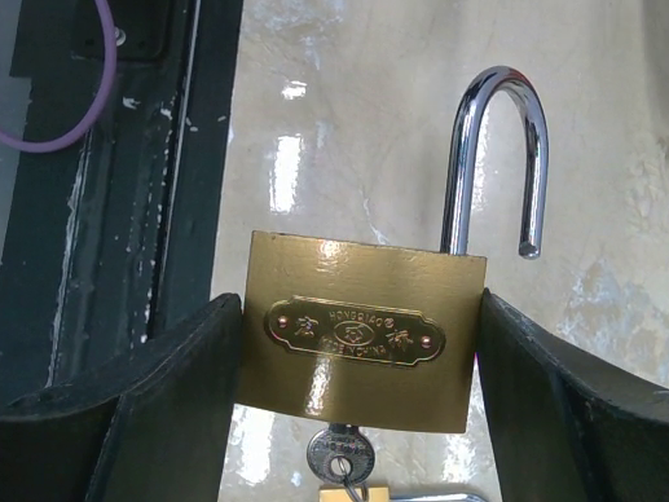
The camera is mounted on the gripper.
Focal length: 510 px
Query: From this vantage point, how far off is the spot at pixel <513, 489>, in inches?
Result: 4.1
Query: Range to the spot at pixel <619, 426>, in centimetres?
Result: 6.1
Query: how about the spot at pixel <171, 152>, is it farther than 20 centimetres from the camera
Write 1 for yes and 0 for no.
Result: 1
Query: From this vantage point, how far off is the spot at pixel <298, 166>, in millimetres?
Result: 365
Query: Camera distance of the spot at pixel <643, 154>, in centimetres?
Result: 33.9
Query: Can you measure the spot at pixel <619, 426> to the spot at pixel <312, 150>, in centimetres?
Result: 32.2
